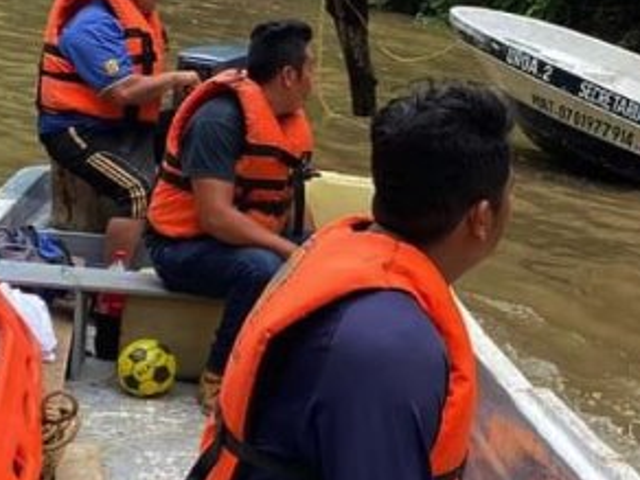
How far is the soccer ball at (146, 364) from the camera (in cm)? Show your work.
Endpoints: (115, 368), (177, 368)
Physical size: about 21.4 cm
Size in pixels = 177 - 115 = 62 px
Focal length: about 1380 px
Distance = focal length * physical size / size in pixels = 1380 * 21.4 / 62 = 476.3 cm
